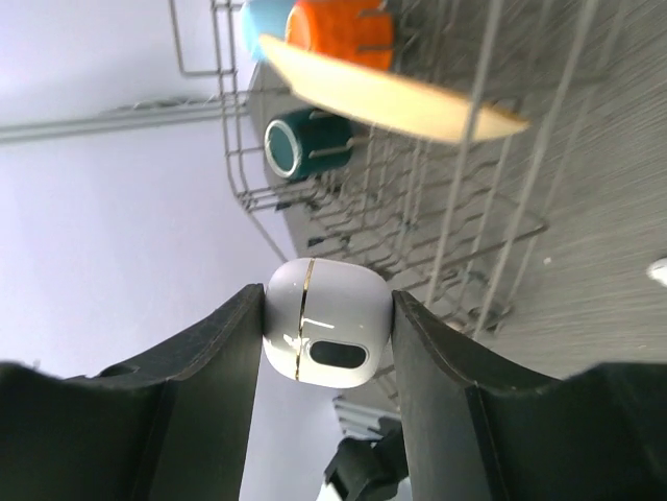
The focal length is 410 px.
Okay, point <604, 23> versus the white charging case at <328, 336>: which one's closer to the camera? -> The white charging case at <328, 336>
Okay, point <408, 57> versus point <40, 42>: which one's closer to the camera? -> Point <408, 57>
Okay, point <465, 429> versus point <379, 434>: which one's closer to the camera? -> Point <465, 429>
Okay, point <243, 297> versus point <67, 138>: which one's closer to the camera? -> Point <243, 297>
